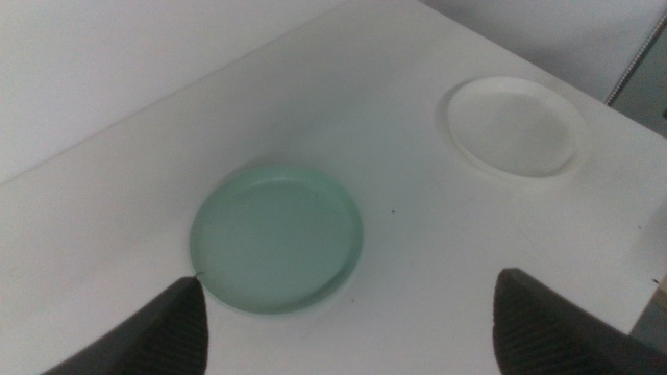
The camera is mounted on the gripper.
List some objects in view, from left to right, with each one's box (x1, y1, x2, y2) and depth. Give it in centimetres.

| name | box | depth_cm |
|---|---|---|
| green plate | [190, 166, 363, 314] | 53.9 |
| white plate | [447, 77, 589, 179] | 65.6 |

